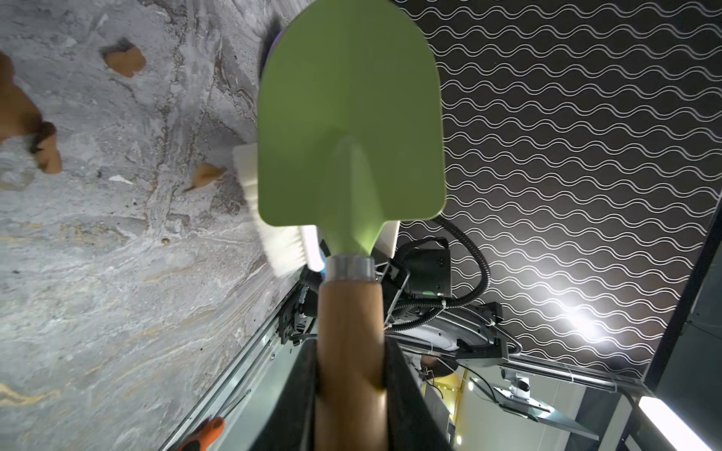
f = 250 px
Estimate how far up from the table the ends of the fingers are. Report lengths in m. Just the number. 0.188
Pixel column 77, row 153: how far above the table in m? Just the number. 0.000
